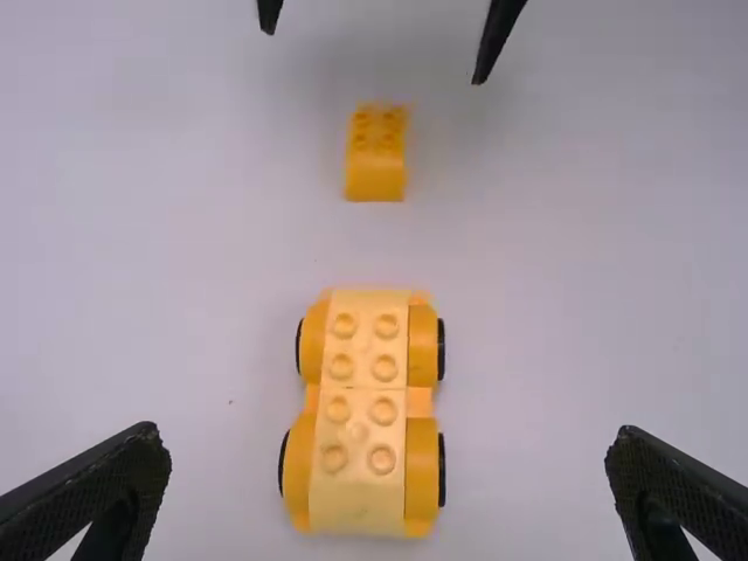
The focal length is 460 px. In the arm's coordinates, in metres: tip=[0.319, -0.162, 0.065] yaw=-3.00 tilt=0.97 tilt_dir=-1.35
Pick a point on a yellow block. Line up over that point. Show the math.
Yellow block: pixel (357, 487)
Going straight down, the gripper lands at: (411, 483)
Gap right in the picture ≈ -0.018 m
Gap up in the picture ≈ -0.001 m
Picture right, in the arm's axes = (cos(yaw), sin(yaw)) = (cos(-3.00), sin(-3.00)) = (-0.990, -0.141)
Picture up, in the arm's axes = (-sin(yaw), cos(yaw)) = (0.141, -0.990)
Move = gap right × picture right + gap up × picture up = -0.018 × (-0.990, -0.141) + (-0.001) × (0.141, -0.990) = (0.018, 0.004) m
Goal = tip + move = (0.319, -0.162) + (0.018, 0.004) = (0.337, -0.158) m
Distance to move = √(0.018² + 0.004²) = 0.018 m
Lined up to begin with (within 0.02 m)? 0.018 < 0.02, so yes
